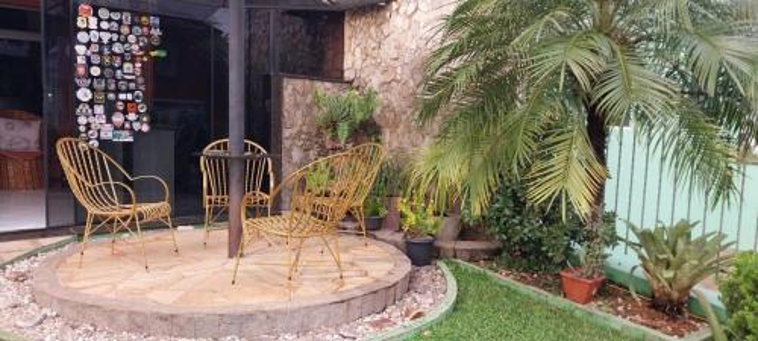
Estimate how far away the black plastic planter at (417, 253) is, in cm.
453.1
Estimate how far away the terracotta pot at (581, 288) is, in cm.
372.1
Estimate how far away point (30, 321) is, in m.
3.014
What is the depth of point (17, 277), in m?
3.917
